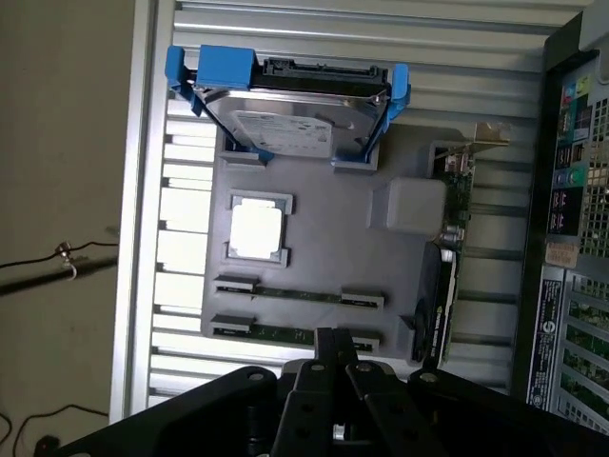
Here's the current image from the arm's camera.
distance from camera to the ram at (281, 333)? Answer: Roughly 33.0 centimeters.
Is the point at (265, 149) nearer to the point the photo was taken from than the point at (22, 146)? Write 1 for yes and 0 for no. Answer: 1
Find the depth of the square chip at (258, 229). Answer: The square chip at (258, 229) sits about 32.2 centimeters away.
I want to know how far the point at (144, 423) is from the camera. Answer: Somewhere near 8.1 centimeters.
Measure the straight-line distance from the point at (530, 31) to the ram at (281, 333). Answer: The distance is about 34.4 centimeters.
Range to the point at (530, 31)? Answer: Close to 32.5 centimeters.
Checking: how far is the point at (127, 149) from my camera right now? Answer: Depth: 34.7 centimeters.
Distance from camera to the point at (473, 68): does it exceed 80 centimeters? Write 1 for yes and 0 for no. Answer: 0
